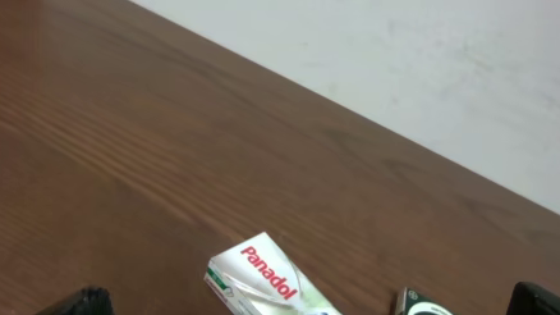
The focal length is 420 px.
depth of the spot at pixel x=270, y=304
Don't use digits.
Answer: two hundred sixty-one millimetres
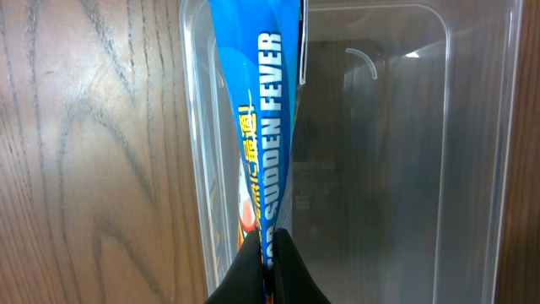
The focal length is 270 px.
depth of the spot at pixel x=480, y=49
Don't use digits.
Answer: two hundred four millimetres
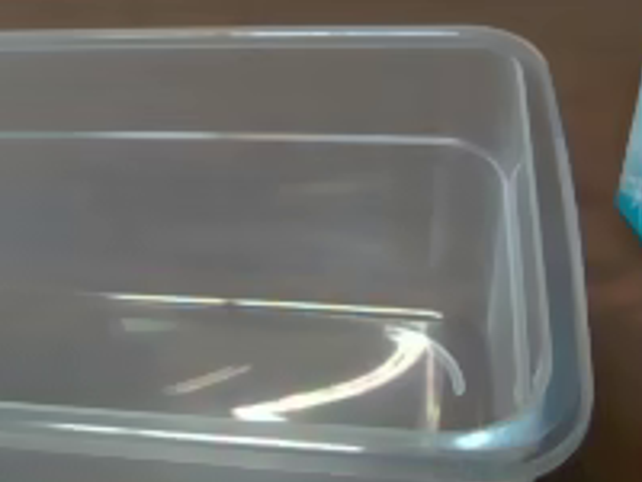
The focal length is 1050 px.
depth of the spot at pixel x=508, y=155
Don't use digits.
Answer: two hundred sixty millimetres
